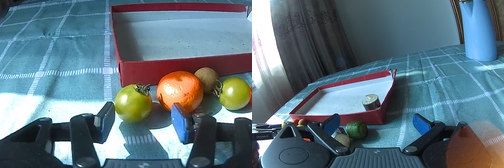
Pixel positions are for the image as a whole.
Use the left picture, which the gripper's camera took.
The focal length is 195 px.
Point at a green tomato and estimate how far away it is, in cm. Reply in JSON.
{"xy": [133, 103], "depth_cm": 14.7}
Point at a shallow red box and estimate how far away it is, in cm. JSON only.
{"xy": [213, 64], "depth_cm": 20.8}
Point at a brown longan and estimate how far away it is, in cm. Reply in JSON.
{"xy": [207, 77], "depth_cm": 19.0}
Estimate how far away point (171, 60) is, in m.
0.193
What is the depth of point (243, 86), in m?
0.171
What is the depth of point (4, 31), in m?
0.335
